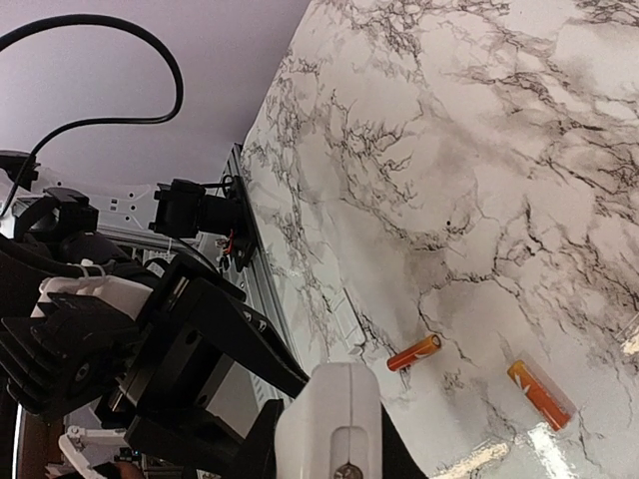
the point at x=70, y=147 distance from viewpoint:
58.8 cm
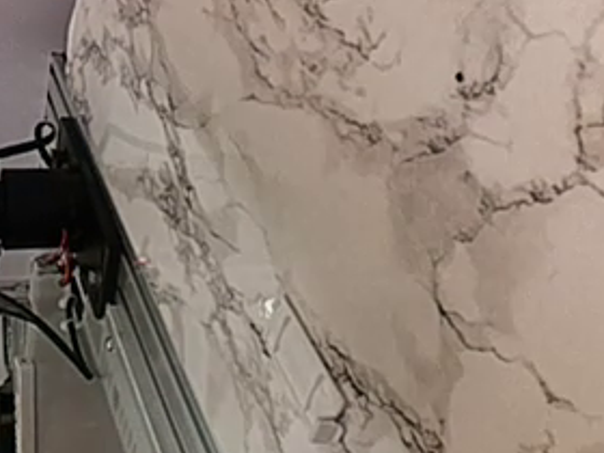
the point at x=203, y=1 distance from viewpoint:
34.6 cm
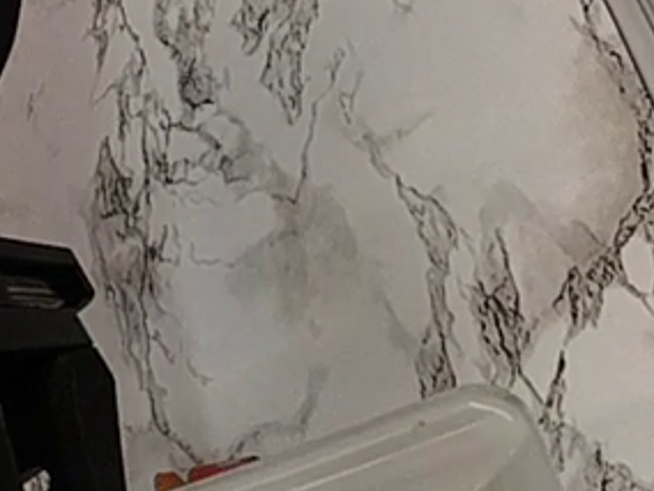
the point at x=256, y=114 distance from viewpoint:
29.8 cm
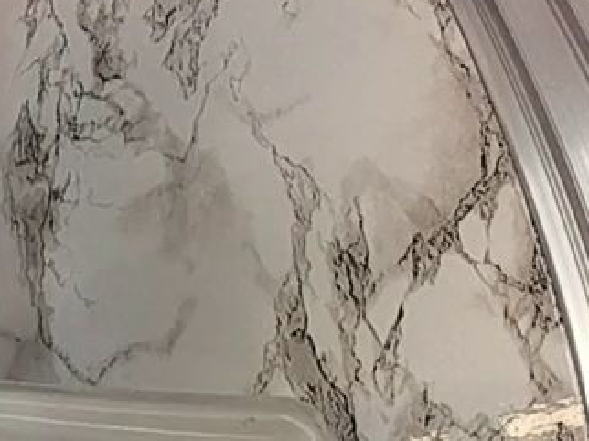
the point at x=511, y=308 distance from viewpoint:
19.9 cm
